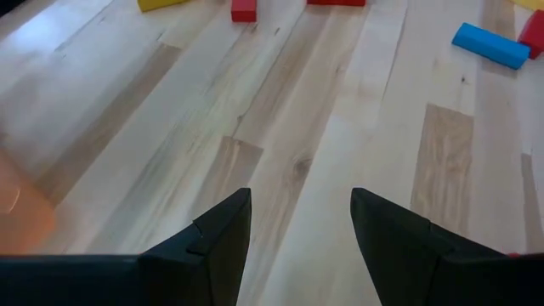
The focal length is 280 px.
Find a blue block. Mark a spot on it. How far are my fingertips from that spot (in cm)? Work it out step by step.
Where the fingertips would meet: at (300, 203), depth ≈ 11.0 cm
Blue block: at (505, 51), depth ≈ 29.8 cm
Forward = object depth - fingertip depth = 29.8 - 11.0 = 18.8 cm
Right of the fingertips ≈ 24.3 cm
Down from the fingertips ≈ -13.3 cm
Total distance = √(forward² + right² + down²) = √(18.8² + 24.3² + (-13.3)²) = 33.5 cm
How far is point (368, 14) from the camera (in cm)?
34.7
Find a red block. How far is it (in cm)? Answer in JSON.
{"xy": [240, 16], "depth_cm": 32.8}
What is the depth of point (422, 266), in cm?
6.3
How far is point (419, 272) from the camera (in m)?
0.064
